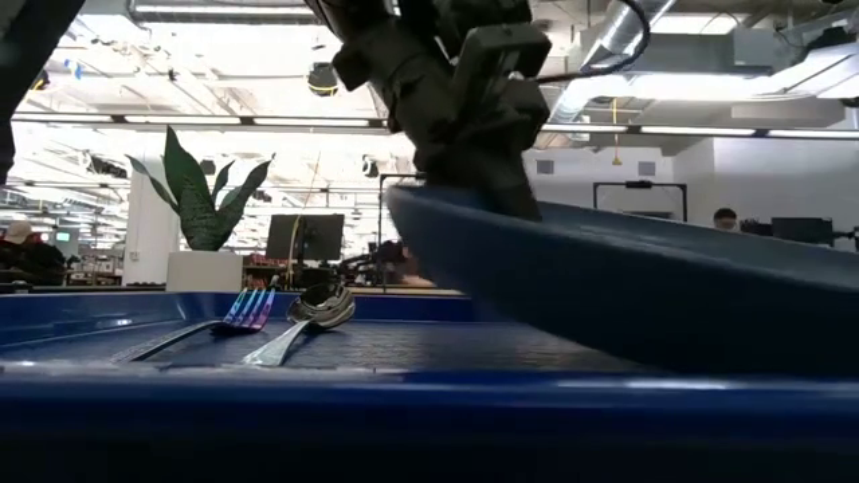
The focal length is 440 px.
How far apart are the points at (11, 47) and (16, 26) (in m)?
0.019
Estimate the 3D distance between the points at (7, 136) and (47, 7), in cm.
12.0
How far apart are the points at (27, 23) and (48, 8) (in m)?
0.022
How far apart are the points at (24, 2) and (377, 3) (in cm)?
29.5
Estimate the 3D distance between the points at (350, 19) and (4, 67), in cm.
30.0
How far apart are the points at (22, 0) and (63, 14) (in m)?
0.031
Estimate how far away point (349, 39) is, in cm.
37.5
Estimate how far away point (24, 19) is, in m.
0.366
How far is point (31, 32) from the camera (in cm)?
37.5
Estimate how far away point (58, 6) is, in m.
0.383
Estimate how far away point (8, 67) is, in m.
0.373
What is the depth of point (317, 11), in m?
0.374
